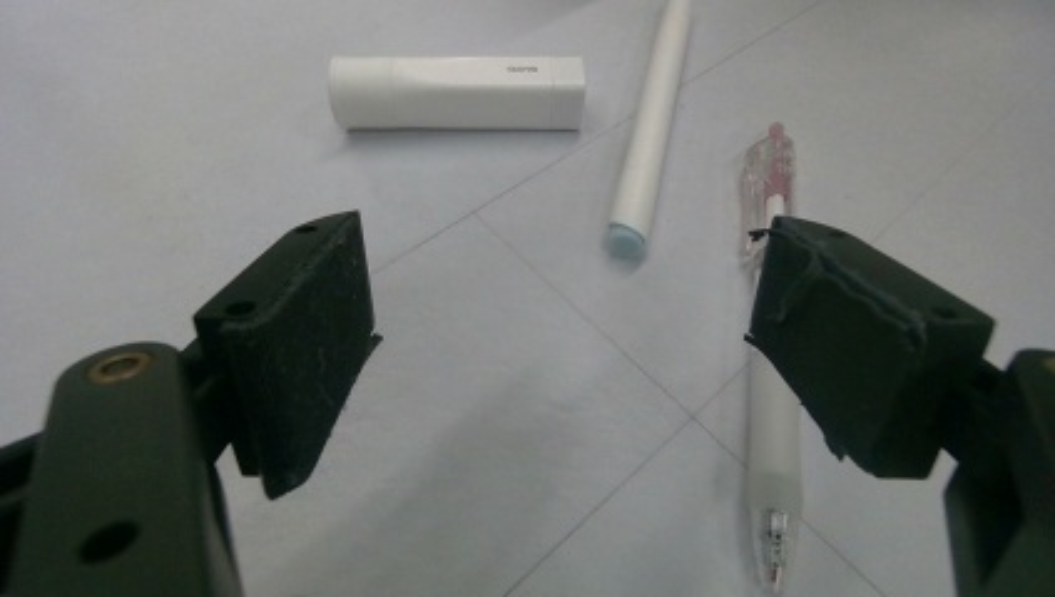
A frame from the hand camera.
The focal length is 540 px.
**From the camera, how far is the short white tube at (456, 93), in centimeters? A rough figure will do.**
19 cm or so.

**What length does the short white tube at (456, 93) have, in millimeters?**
Estimated 89 mm.

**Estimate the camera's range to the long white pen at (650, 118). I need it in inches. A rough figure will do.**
About 8 in from the camera.

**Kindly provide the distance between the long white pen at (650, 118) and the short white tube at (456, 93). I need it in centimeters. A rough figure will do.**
roughly 7 cm

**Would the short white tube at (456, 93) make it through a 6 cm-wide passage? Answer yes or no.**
yes

